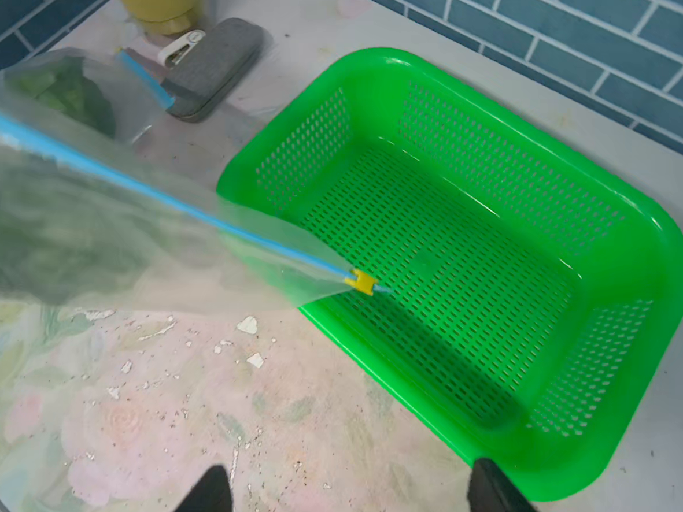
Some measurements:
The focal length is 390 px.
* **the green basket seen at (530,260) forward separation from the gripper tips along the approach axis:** 12.7 inches
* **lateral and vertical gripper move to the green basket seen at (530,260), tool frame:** 8.1 inches right / 4.3 inches down
